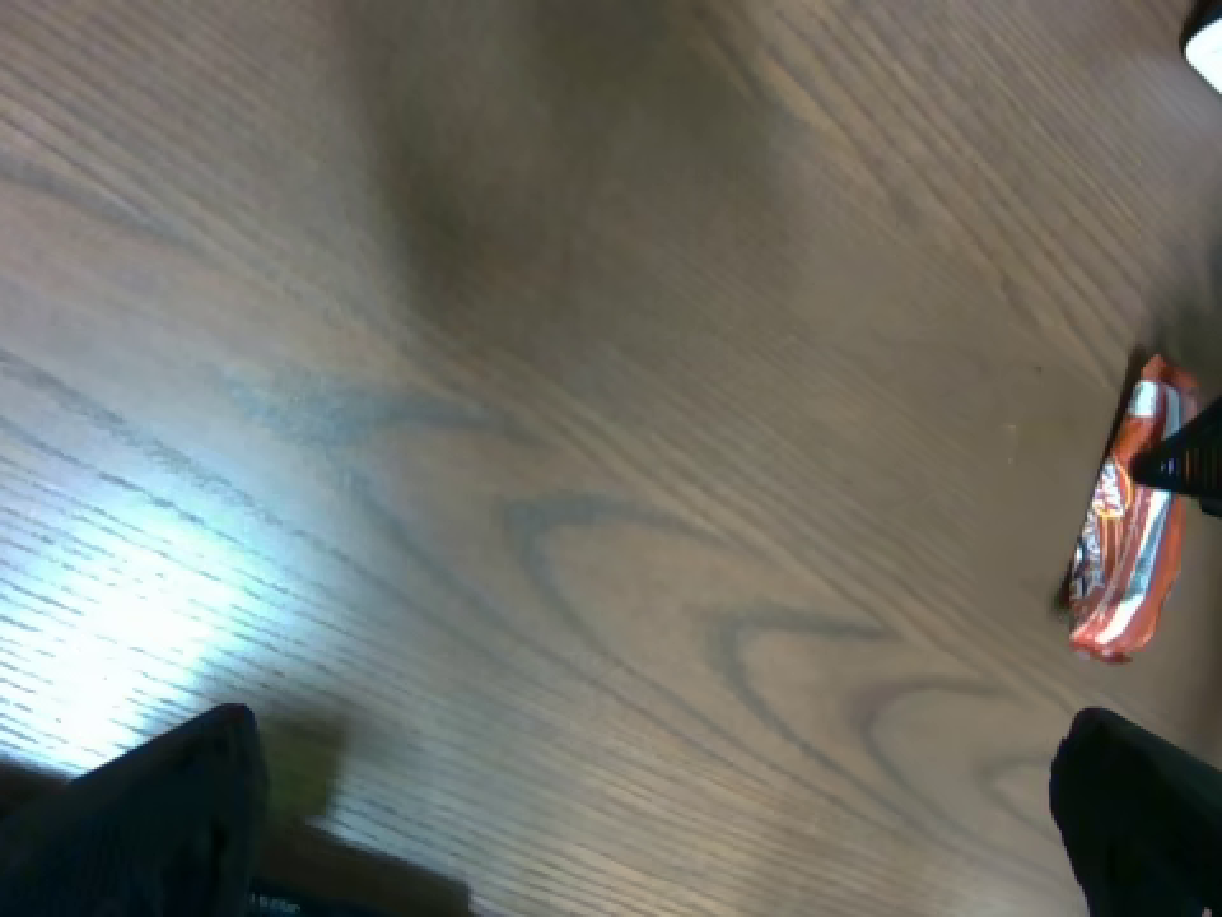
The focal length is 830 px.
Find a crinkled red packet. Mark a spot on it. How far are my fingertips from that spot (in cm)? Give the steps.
Where the fingertips would meet: at (648, 753), depth ≈ 9.5 cm
Crinkled red packet: at (1129, 546), depth ≈ 47.4 cm
Ahead = object depth - fingertip depth = 47.4 - 9.5 = 37.9 cm
Right of the fingertips ≈ 27.3 cm
Down from the fingertips ≈ 1.6 cm
Total distance = √(ahead² + right² + down²) = √(37.9² + 27.3² + 1.6²) = 46.7 cm
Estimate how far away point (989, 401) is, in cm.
43.8
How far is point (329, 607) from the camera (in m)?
0.328
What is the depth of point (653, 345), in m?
0.365
